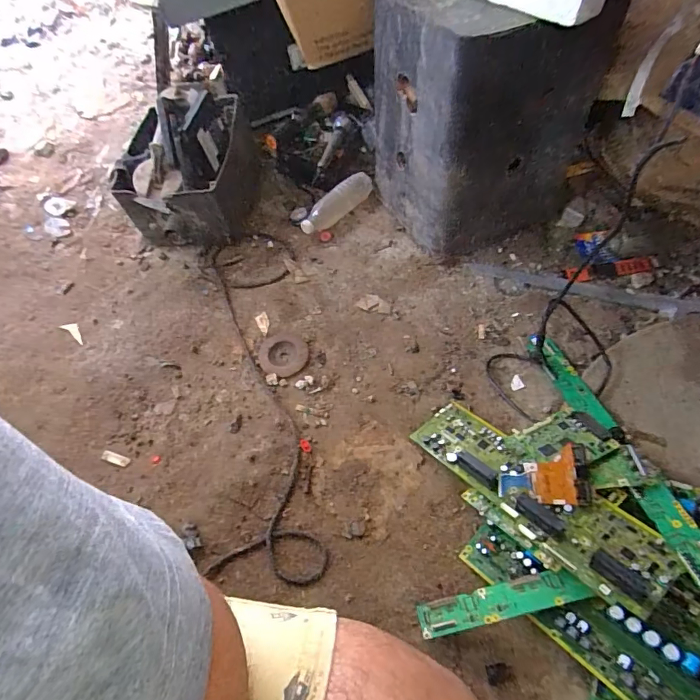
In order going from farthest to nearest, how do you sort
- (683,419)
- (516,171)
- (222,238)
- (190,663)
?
(222,238)
(516,171)
(683,419)
(190,663)

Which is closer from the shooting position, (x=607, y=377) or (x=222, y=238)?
(x=607, y=377)

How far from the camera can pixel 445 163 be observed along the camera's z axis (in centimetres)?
79.7

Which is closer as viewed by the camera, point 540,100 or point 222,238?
point 540,100

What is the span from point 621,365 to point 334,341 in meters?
0.50

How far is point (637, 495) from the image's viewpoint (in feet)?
1.97

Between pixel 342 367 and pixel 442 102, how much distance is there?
467mm

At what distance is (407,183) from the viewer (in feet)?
3.04

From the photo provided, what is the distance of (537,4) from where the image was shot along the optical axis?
638 millimetres

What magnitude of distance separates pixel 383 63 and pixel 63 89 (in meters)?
1.01

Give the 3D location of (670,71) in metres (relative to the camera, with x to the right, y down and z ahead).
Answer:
(0.483, -0.418, 0.703)

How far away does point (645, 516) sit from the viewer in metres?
0.58

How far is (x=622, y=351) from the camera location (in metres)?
0.79

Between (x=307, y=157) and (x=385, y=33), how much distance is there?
0.30 meters

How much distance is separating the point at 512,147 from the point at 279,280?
500 mm

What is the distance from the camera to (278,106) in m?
1.26

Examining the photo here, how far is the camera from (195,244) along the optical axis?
988 millimetres

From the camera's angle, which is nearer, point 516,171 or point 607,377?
point 607,377

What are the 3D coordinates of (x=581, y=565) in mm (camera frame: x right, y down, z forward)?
(286, 268, 548)

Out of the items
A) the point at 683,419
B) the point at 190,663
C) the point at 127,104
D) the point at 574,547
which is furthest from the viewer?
the point at 127,104

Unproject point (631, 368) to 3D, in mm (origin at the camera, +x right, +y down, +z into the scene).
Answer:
(474, 33, 764)

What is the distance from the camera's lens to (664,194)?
0.90m

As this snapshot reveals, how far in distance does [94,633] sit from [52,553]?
26 mm
